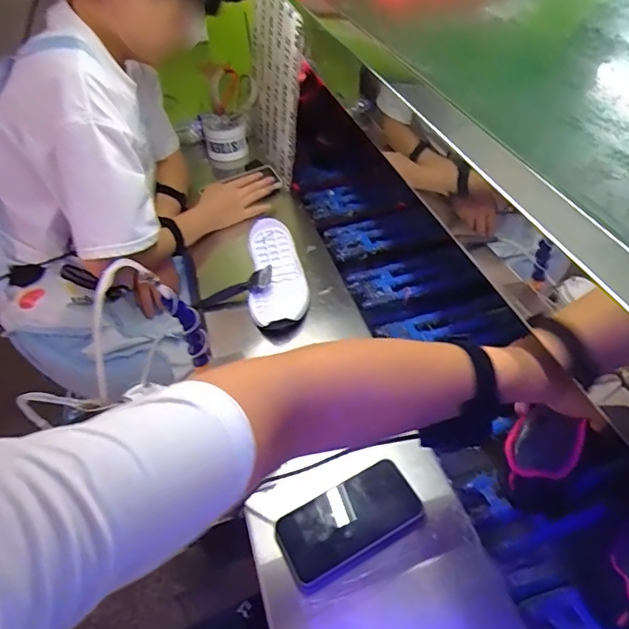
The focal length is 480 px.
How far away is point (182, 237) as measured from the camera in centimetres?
90.8

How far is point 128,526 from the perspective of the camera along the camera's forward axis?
0.24 m

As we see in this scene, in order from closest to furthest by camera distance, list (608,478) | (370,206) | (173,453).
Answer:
1. (173,453)
2. (608,478)
3. (370,206)

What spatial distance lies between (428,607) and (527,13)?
1.11m

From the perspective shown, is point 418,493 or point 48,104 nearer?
point 418,493

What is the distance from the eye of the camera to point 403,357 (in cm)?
38.2

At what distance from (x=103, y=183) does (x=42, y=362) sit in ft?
1.20

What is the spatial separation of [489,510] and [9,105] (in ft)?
2.87

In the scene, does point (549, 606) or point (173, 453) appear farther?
point (549, 606)

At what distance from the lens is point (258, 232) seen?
3.059 ft

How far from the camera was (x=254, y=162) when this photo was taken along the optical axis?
1.18 meters

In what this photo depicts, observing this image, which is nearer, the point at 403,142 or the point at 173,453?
the point at 173,453

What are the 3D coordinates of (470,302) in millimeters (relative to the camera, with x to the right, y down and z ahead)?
(272, -21, 834)

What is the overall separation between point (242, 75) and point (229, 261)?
0.54 metres

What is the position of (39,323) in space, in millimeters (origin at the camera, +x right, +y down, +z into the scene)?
(-488, 16, 850)

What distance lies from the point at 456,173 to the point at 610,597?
0.82 meters

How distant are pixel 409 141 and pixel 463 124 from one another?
175 millimetres

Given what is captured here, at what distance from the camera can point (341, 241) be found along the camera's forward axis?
3.278 ft

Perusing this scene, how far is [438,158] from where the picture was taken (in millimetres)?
1050

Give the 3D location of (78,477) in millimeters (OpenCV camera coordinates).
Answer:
(-114, 79, 232)

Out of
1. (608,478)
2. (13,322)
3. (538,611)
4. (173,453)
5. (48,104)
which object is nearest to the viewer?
(173,453)

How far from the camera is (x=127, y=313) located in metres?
0.94

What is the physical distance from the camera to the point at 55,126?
735 millimetres
